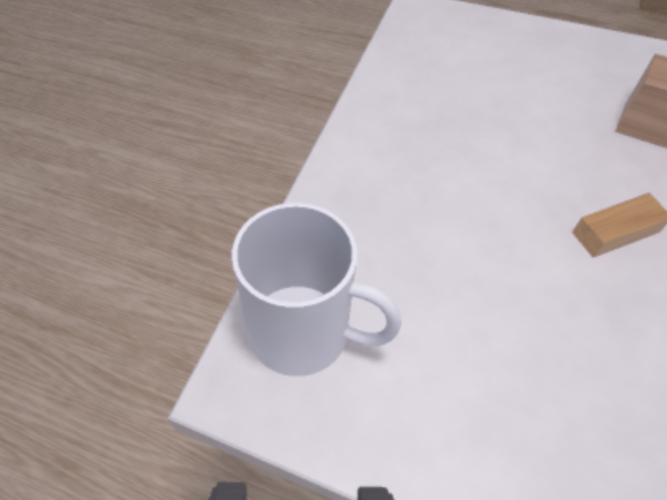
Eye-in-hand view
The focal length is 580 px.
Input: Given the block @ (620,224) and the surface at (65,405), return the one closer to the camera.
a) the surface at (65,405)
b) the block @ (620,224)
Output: b
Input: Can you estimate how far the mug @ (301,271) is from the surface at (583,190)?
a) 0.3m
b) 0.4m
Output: a
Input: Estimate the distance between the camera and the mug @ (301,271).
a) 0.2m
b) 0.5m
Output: b
